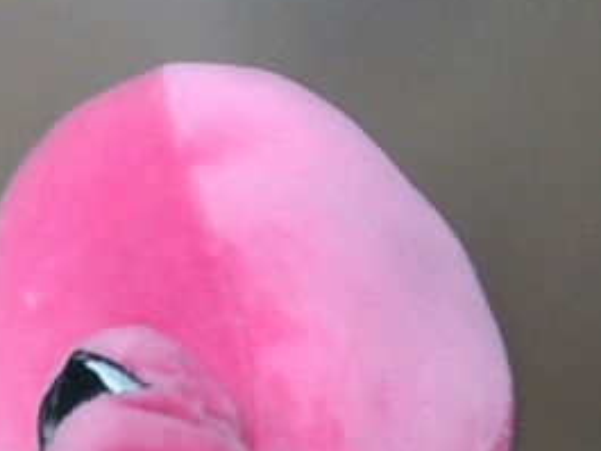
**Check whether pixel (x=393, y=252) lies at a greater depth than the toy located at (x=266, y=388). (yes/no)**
yes

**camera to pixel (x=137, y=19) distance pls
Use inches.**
It's about 21 inches away.

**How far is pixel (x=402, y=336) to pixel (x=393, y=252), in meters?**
approx 0.02 meters

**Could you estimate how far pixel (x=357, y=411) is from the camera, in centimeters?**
Estimated at 17 centimeters.

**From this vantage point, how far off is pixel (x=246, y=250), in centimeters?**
I'd say 17 centimeters.

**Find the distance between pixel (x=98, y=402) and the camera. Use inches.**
The camera is 5 inches from pixel (x=98, y=402).

